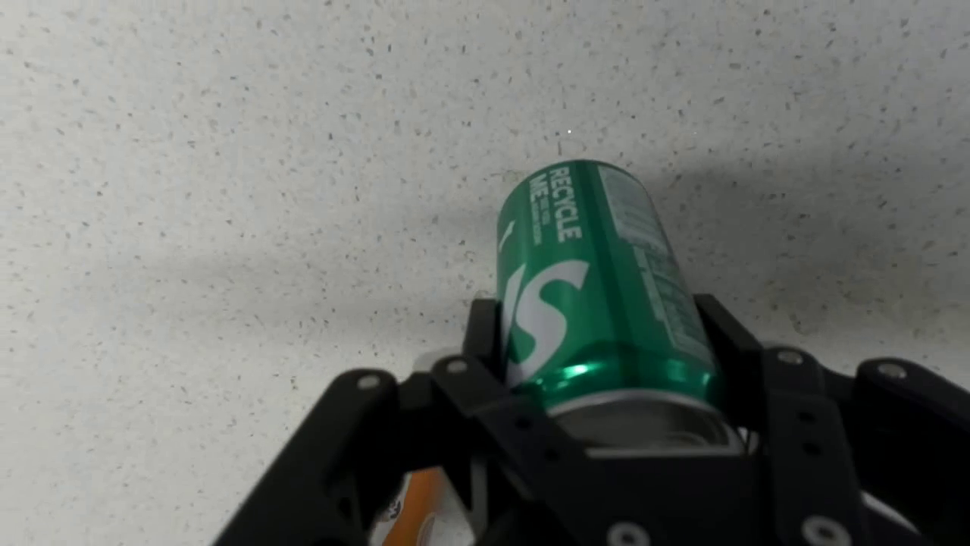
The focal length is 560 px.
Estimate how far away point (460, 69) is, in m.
0.220
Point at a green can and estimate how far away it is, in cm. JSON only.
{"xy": [608, 355], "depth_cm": 11.8}
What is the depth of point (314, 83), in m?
0.227
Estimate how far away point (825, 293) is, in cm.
24.6
